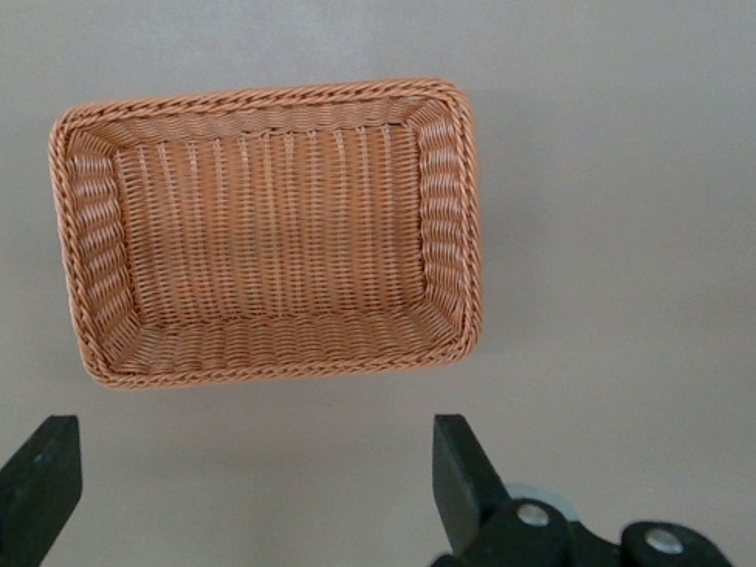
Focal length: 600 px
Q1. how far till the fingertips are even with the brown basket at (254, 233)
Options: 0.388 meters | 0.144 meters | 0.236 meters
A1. 0.388 meters

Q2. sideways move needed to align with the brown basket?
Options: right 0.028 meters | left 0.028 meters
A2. left 0.028 meters

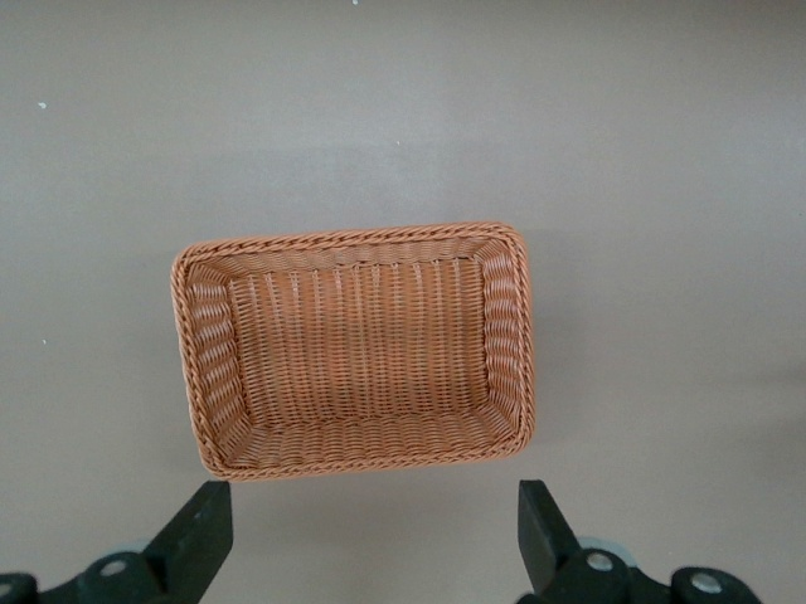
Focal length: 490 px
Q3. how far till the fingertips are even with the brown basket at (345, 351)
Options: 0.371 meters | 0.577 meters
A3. 0.371 meters

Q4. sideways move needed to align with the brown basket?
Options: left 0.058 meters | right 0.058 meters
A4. left 0.058 meters

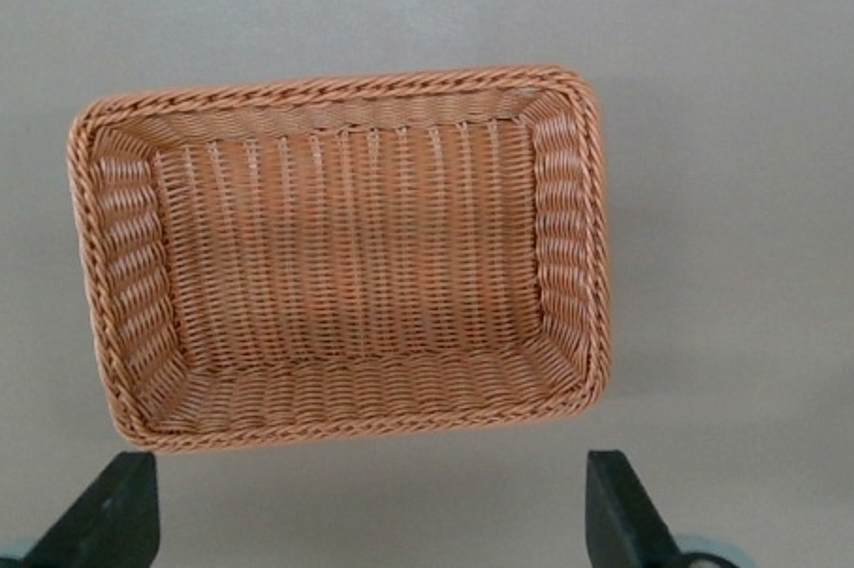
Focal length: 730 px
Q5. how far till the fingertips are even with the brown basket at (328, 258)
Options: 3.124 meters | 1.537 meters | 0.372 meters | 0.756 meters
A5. 0.372 meters

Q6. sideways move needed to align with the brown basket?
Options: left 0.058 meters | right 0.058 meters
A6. left 0.058 meters

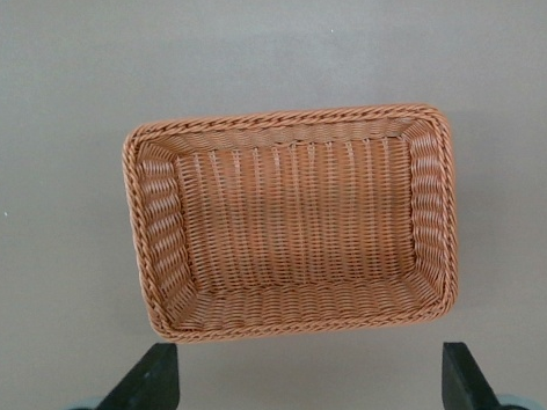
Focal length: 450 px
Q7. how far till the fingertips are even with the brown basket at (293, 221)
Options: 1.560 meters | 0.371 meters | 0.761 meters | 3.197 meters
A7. 0.371 meters

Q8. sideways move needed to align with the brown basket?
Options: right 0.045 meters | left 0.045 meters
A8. left 0.045 meters

